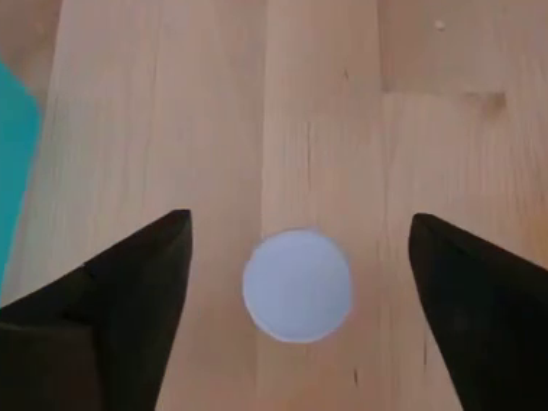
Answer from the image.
camera view, up or down, to get the fingers pointed at the white cap near 295,274
Options: down | up
down
Estimate the distance between the camera and the white cap near 295,274.
Options: 35 mm | 202 mm | 63 mm | 113 mm
113 mm
